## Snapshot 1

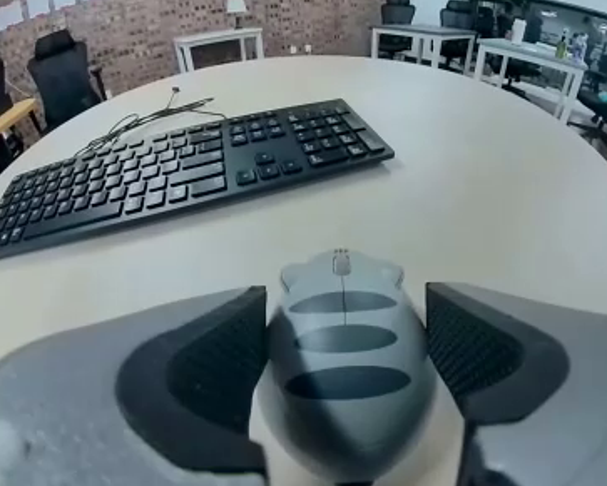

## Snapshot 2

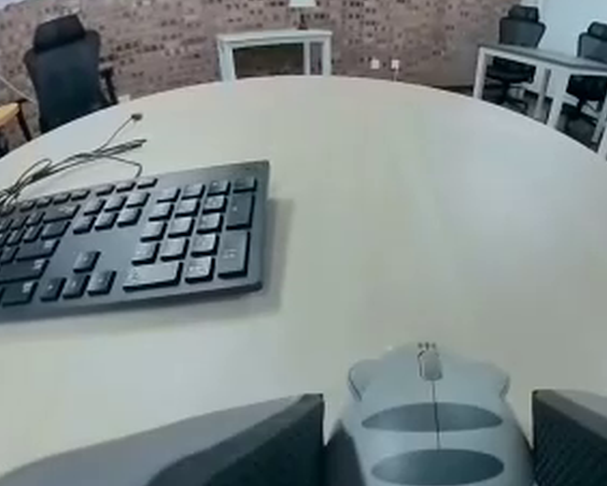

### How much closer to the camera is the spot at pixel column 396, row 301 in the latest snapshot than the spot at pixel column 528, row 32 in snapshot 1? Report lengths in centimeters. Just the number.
161.1

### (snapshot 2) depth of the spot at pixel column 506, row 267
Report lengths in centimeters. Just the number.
17.7

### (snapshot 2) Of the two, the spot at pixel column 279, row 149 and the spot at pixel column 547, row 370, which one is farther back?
spot at pixel column 279, row 149

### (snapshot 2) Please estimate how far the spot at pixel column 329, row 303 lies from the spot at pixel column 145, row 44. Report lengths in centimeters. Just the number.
307.8

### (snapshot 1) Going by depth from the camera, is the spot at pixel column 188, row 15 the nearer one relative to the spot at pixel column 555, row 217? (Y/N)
N

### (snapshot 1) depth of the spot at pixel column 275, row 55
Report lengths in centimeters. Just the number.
269.0

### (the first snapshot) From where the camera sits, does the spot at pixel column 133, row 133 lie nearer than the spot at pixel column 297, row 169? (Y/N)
N

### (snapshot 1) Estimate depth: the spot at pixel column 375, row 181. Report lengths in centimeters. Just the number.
20.7

